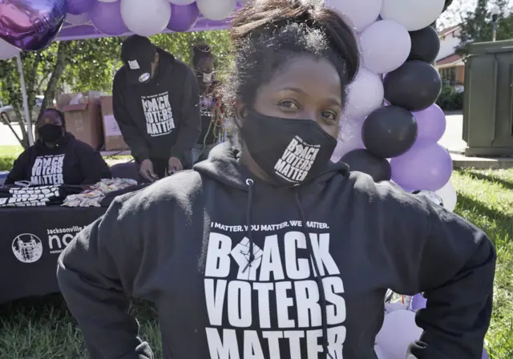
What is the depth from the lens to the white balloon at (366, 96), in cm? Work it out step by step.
Edges: (361, 67), (361, 118)
Actual size across the line of sight: about 30.1 cm
Apparent size = 118 - 67 = 51 px
Focal length: about 480 px
Depth = focal length * actual size / apparent size = 480 * 30.1 / 51 = 283.3 cm
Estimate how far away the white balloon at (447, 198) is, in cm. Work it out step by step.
Edges: (440, 188), (453, 210)
Actual size across the line of sight: about 18.5 cm
Apparent size = sqrt((453 - 440)^2 + (210 - 188)^2) = 26 px
Depth = focal length * actual size / apparent size = 480 * 18.5 / 26 = 341.5 cm
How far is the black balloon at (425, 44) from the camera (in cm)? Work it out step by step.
Edges: (429, 25), (429, 63)
Actual size across the line of sight: about 23.6 cm
Apparent size = 63 - 25 = 38 px
Depth = focal length * actual size / apparent size = 480 * 23.6 / 38 = 298.1 cm
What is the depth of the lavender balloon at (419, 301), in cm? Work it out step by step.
Edges: (417, 293), (417, 310)
Actual size across the line of sight: about 8.9 cm
Apparent size = 310 - 293 = 17 px
Depth = focal length * actual size / apparent size = 480 * 8.9 / 17 = 251.3 cm
